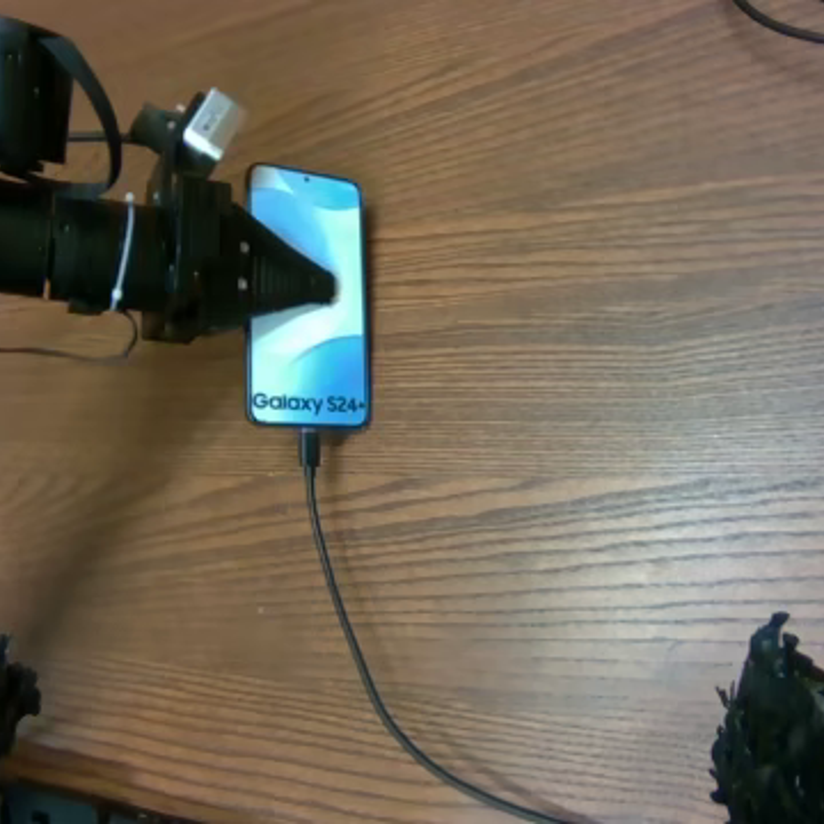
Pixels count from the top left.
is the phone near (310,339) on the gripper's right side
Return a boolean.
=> False
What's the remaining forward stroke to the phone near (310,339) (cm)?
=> About 34.5 centimetres along the axis.
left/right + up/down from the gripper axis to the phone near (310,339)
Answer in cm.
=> It's 4.3 centimetres left and 7.4 centimetres down in the gripper's frame.
